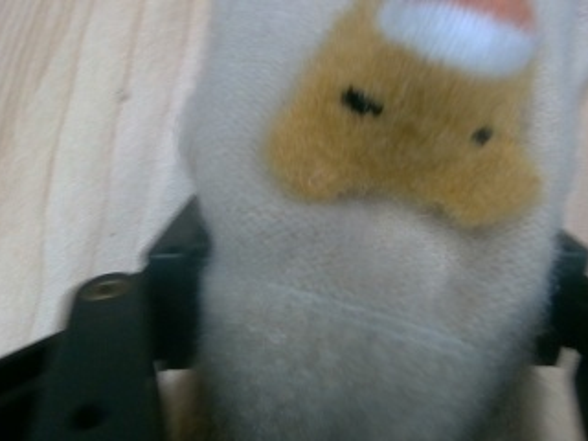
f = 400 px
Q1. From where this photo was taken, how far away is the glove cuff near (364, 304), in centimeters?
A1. 7.4

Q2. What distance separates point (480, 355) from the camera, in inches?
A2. 2.8

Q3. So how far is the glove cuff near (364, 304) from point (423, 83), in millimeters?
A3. 42

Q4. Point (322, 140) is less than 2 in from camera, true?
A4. no

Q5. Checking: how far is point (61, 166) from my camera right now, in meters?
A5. 0.116

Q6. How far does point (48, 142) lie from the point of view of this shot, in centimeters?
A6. 11.8

